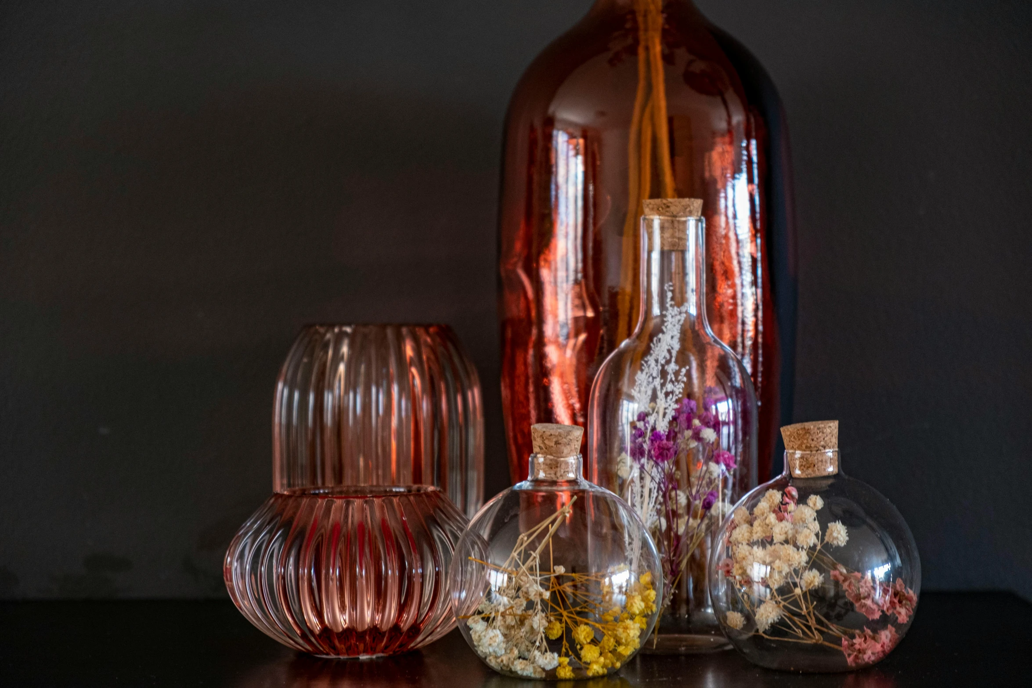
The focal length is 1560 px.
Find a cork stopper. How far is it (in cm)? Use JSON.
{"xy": [674, 207], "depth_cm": 71.9}
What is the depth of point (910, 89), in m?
0.90
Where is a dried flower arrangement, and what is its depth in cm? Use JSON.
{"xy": [673, 456], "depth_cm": 71.2}
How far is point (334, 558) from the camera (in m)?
0.68
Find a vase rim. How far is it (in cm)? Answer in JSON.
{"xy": [358, 491], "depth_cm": 75.1}
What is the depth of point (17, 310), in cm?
88.9
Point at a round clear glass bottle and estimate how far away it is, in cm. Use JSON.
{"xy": [676, 422], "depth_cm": 71.0}
